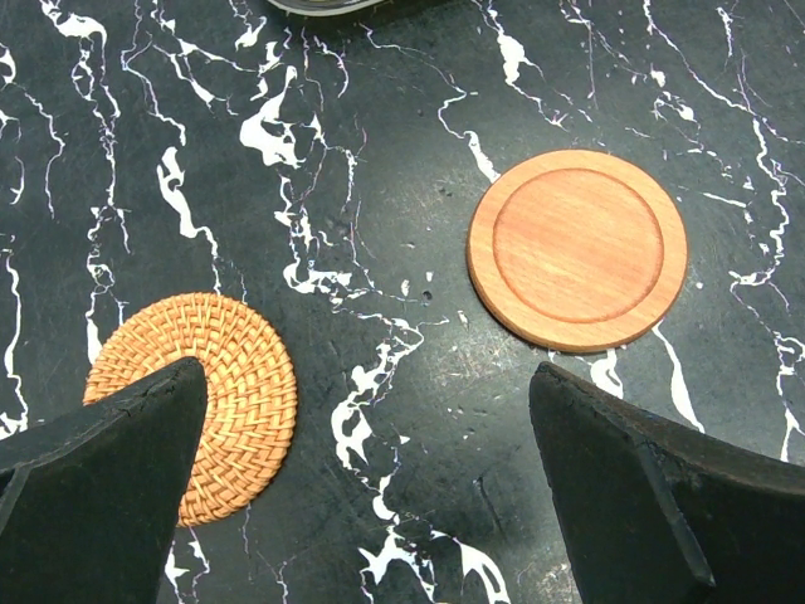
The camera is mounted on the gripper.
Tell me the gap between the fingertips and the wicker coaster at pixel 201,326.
12 centimetres
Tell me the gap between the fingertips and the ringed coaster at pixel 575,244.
13 centimetres
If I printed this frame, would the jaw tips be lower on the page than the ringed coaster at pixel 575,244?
yes
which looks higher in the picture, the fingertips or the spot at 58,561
the fingertips
